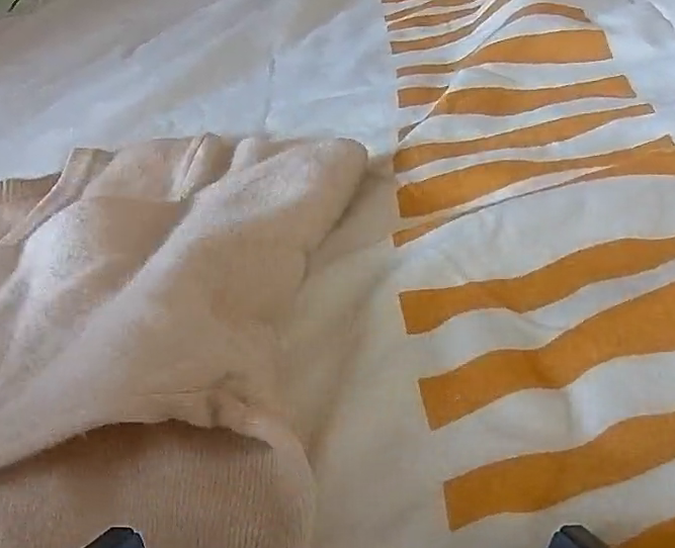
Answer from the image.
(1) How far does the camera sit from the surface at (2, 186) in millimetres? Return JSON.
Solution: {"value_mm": 316}
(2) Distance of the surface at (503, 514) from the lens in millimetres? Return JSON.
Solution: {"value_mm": 147}
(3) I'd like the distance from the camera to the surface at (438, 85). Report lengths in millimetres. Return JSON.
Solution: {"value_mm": 311}
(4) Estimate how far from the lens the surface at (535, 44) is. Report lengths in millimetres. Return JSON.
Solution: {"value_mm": 299}
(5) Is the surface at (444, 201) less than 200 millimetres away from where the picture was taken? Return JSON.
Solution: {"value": false}
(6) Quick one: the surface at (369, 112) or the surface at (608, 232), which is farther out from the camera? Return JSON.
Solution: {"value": "surface at (369, 112)"}
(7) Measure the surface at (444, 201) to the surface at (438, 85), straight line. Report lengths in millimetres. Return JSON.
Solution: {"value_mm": 95}
